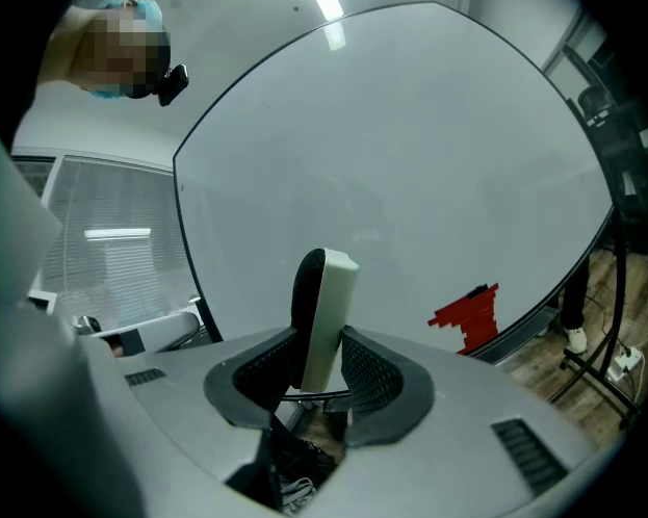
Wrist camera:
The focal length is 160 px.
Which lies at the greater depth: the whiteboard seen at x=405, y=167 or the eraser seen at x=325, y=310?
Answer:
whiteboard
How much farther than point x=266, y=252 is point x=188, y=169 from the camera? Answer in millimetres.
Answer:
80
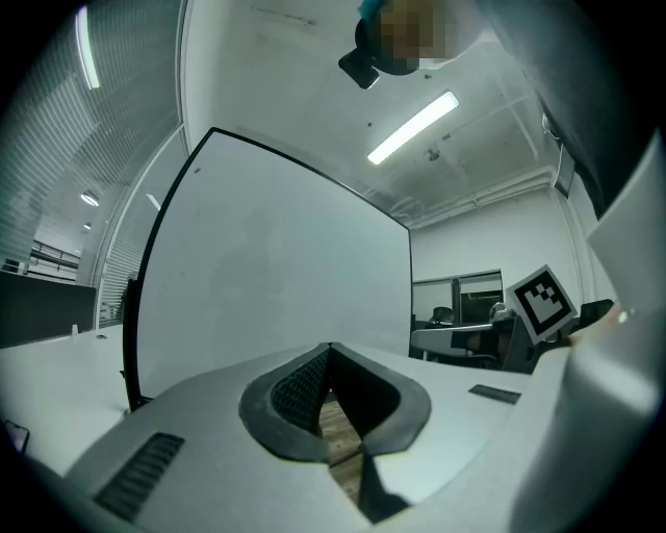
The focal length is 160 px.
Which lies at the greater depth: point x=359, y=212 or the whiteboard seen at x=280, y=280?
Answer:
point x=359, y=212
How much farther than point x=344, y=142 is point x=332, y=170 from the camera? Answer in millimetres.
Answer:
502
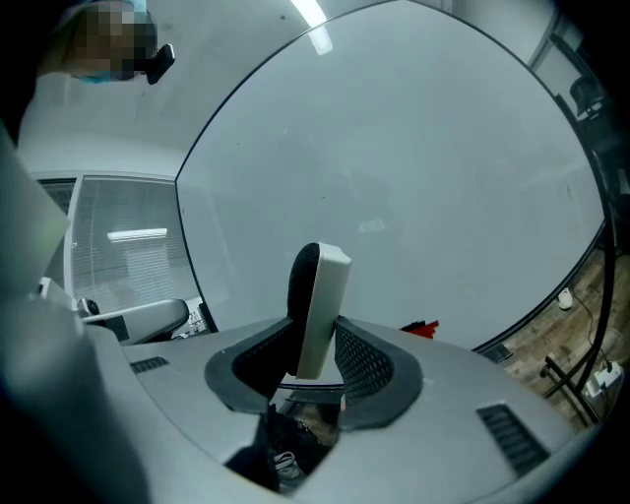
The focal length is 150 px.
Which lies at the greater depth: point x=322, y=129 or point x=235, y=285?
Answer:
point x=235, y=285
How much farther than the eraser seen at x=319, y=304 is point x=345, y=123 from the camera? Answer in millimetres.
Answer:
85
